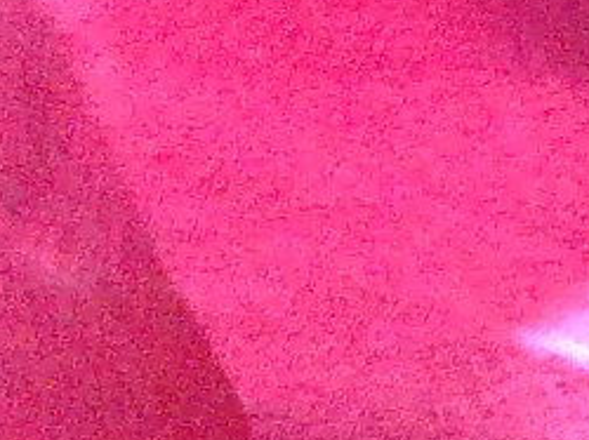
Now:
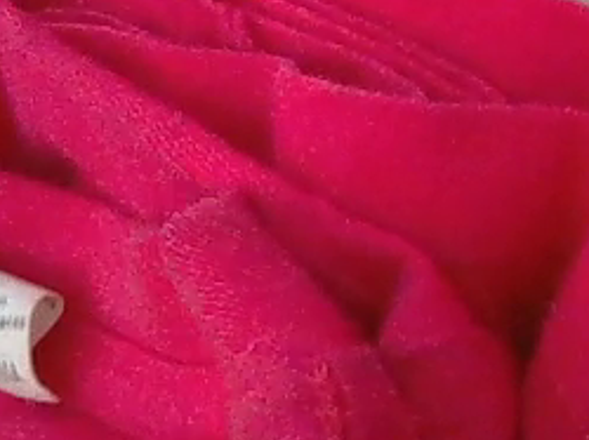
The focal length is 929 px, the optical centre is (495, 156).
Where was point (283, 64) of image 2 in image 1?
out of view
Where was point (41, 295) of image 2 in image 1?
out of view
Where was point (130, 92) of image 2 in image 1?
out of view
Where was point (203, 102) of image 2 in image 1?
out of view
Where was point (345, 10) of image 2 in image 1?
out of view
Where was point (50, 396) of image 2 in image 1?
out of view
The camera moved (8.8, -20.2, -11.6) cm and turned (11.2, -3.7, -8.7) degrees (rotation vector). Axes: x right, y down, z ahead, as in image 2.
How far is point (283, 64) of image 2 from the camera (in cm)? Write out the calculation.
Match in image 1: out of view, so can't triangulate
Depth by eye: about 10.2 cm
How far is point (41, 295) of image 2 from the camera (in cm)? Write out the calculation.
Match in image 1: out of view, so can't triangulate
Depth by eye: about 12.5 cm
